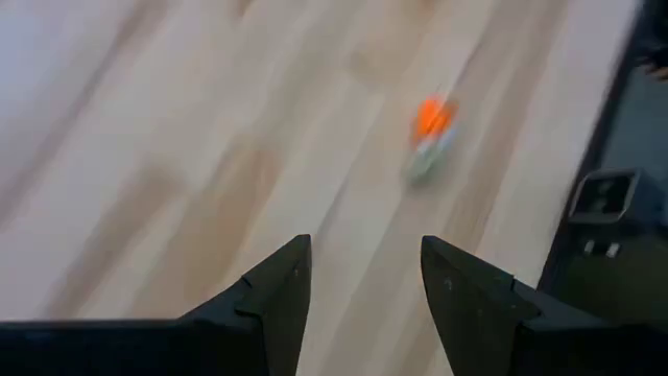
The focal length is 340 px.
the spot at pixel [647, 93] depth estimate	33.0cm
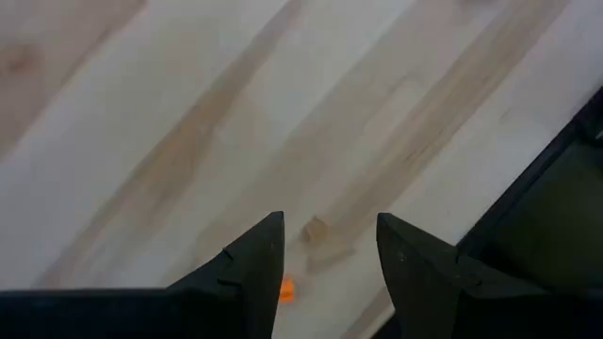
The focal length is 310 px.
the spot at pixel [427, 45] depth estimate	17.3cm
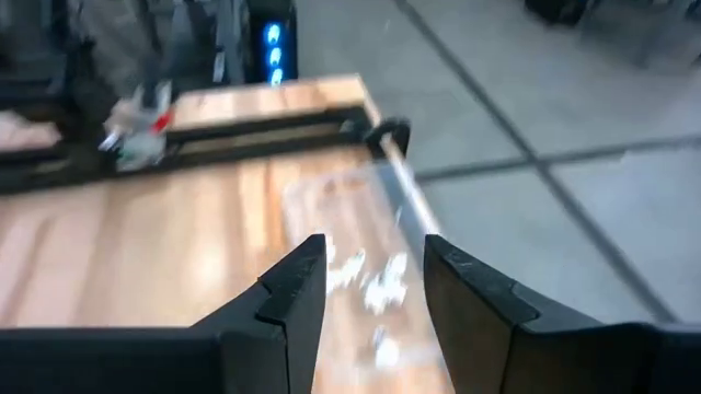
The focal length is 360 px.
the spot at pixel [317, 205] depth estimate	45.5cm
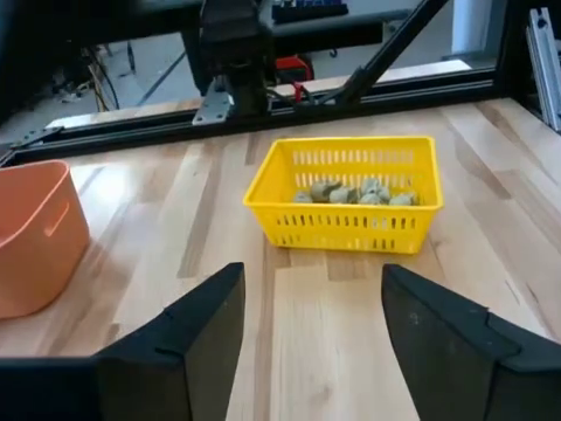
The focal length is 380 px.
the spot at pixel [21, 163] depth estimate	56.8cm
